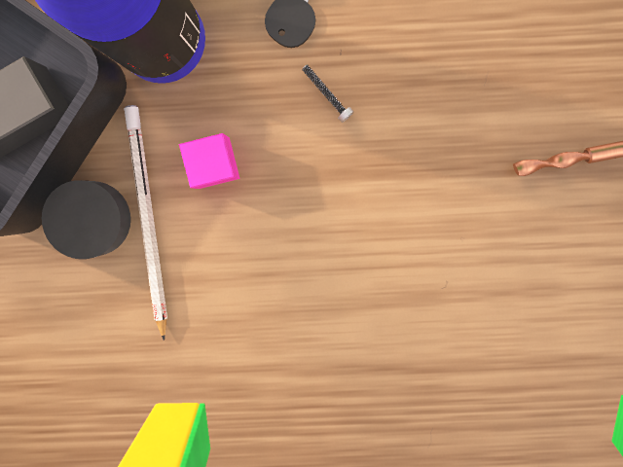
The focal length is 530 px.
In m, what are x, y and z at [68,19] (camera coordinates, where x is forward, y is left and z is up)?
(0.211, 0.096, 0.084)

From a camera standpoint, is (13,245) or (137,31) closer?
(137,31)

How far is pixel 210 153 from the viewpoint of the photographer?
29.2 cm

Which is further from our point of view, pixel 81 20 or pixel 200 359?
pixel 200 359

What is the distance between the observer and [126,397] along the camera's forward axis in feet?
1.08

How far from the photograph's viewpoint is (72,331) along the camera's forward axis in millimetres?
325

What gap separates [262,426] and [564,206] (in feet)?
0.74

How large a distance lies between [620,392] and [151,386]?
0.938ft

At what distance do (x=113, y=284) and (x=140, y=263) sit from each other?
21mm

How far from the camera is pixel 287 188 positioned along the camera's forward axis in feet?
1.04

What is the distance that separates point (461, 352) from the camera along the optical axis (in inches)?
12.76

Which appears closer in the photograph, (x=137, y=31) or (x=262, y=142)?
(x=137, y=31)

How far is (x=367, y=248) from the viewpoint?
1.051 ft

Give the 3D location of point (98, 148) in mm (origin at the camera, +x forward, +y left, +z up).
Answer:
(318, 126, 51)

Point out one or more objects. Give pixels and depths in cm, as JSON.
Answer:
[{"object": "key", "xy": [290, 21], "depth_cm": 30.8}, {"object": "bolt", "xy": [328, 94], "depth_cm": 30.8}, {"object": "block", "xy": [209, 161], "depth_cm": 29.3}, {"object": "pencil", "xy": [146, 216], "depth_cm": 31.3}, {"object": "cap", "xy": [86, 219], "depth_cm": 30.3}]

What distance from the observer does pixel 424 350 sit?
1.064 ft

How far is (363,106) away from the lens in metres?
0.31

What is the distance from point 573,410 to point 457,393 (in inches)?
2.83
